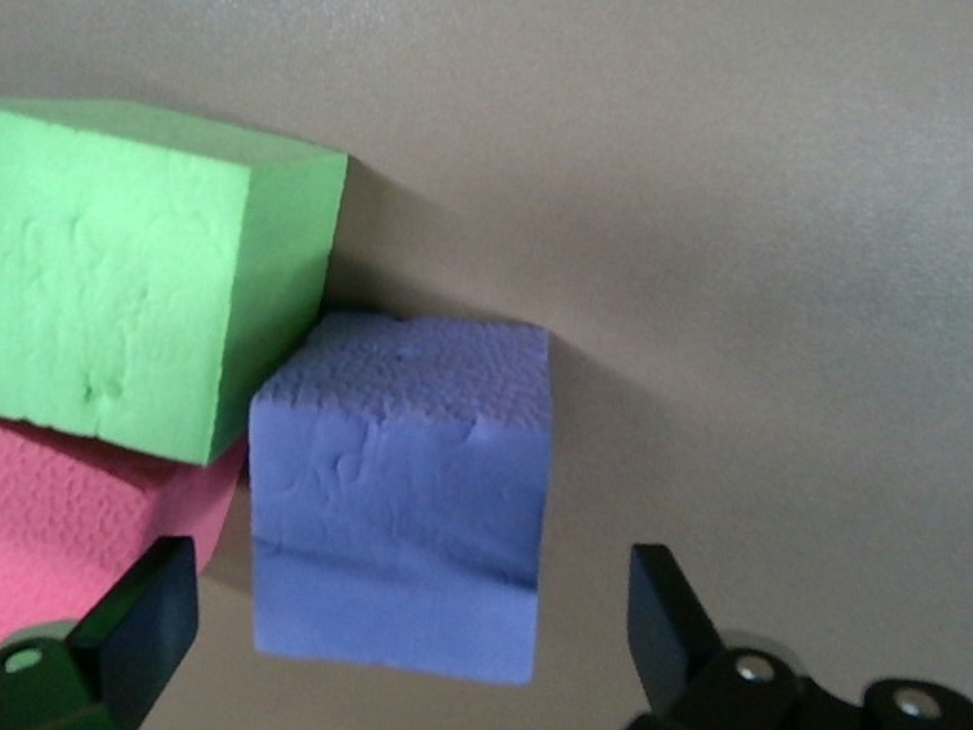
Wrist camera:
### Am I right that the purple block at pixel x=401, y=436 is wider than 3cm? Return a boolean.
True

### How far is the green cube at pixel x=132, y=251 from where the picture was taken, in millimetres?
135

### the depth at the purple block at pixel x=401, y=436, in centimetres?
14.1

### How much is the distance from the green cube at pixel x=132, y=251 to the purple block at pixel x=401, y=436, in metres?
0.061

